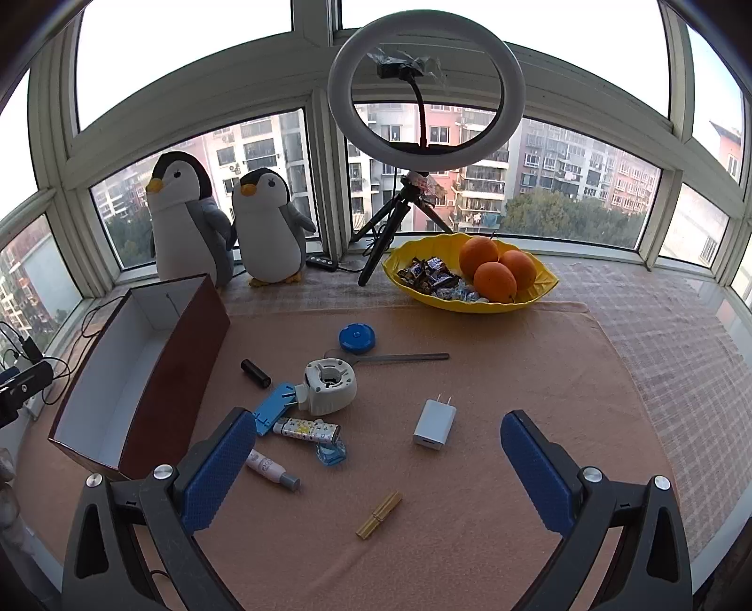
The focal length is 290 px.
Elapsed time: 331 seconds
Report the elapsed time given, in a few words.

331 seconds

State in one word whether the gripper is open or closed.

Open

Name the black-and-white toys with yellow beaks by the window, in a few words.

Two plush penguins

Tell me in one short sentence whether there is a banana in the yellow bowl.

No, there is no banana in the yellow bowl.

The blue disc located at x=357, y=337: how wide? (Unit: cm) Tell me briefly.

About 5.1 cm across.

